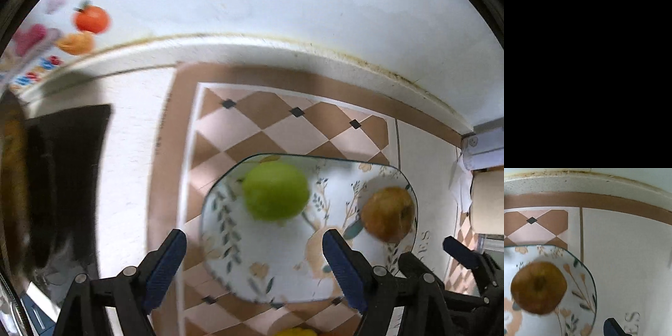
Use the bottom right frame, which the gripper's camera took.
**Please compute the straight-line distance between pixel column 516, row 224 and the brownish-yellow apple at column 539, row 287. (in m)**
I get 0.137 m.

**Which is nearer to us in this shot, the brownish-yellow apple at column 539, row 287 or pixel column 571, row 291?**
The brownish-yellow apple at column 539, row 287, I think.

**What is the Euclidean distance between pixel column 653, row 269 and pixel column 557, row 273 (m)?**
About 0.177 m.

**How far back from the lens is pixel column 597, row 207 (m)?**
The camera is 0.250 m from pixel column 597, row 207.

**What is the depth value of pixel column 642, row 275 (m)?**
It's roughly 0.227 m from the lens.

**Depth to pixel column 516, row 224, please. (in m)**
0.217 m, roughly.

**If you measured from the camera, would pixel column 653, row 269 or pixel column 557, row 273 be closer?**
Should be pixel column 557, row 273.

**Pixel column 532, row 316 closer than 0.12 m to the lens? Reply YES or NO.**
NO

